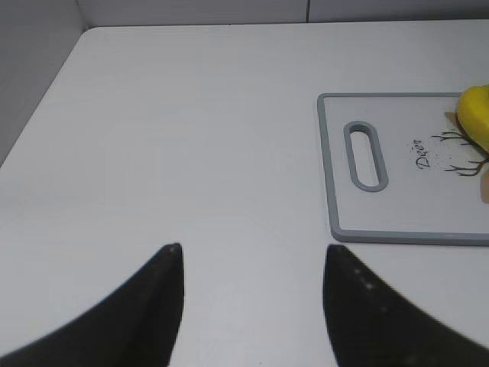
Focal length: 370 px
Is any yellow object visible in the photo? Yes, at the right edge.
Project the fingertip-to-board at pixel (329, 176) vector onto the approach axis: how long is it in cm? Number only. 30.4
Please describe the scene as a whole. A large, pale, plain tabletop fills most of the view, with two dark, blurred gripper fingers at the bottom edge. On the right lies a white board with a grey border, bearing a grey rounded outline or loop and some dark scribbled marks. A yellow object is partly visible at the right edge.
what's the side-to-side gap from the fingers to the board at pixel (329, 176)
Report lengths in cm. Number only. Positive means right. 9.2
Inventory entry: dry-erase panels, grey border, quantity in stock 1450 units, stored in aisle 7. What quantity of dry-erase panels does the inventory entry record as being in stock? The entry records 1450 units in stock.
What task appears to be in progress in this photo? Possibly handling or erasing a whiteboard.
